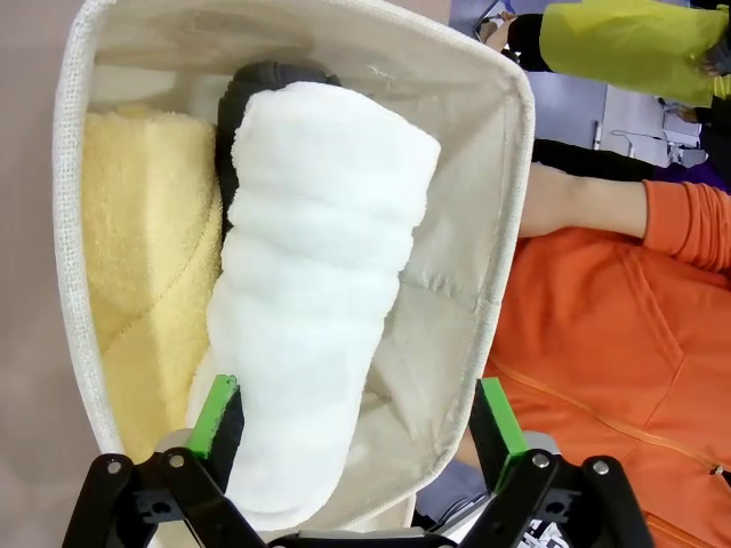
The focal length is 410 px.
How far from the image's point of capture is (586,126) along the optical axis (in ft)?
7.372

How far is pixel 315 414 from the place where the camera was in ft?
0.544

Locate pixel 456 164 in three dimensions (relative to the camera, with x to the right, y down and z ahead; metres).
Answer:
(0.056, -0.075, 0.250)

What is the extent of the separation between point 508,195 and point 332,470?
176 mm

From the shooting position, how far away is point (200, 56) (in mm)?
185

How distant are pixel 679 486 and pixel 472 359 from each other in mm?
379

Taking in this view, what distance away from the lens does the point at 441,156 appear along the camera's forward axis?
0.259 metres

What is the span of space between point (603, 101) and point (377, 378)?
284.2 cm

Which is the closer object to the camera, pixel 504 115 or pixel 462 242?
pixel 504 115

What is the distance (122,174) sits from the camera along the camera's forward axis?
0.150 metres

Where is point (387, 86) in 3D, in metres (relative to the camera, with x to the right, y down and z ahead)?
(0.013, -0.124, 0.240)

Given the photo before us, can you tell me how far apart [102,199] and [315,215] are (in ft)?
0.318

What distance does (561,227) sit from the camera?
50.2 centimetres

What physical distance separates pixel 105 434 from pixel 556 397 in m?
0.494

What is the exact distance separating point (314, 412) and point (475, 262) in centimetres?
14.3

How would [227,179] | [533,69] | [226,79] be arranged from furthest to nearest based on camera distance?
[533,69] → [226,79] → [227,179]

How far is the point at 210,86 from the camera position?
219mm

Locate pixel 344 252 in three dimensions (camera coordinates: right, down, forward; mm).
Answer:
(-8, -11, 148)

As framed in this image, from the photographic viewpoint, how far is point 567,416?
1.525 ft

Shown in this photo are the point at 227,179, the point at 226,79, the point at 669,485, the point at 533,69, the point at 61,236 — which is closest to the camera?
the point at 61,236

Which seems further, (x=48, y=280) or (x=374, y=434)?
(x=374, y=434)

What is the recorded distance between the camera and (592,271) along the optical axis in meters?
0.464

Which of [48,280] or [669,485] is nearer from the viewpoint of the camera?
[48,280]
